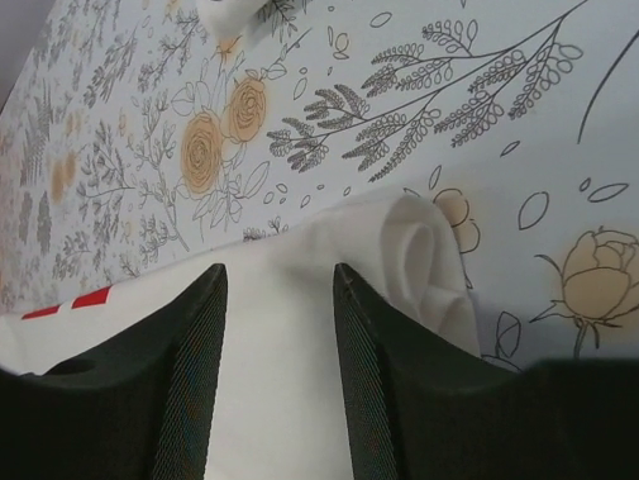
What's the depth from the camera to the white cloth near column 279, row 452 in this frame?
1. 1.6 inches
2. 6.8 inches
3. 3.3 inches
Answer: 2. 6.8 inches
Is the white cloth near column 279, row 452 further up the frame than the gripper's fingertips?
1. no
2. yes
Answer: 1. no
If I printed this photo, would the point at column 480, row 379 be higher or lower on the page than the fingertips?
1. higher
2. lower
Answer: 2. lower
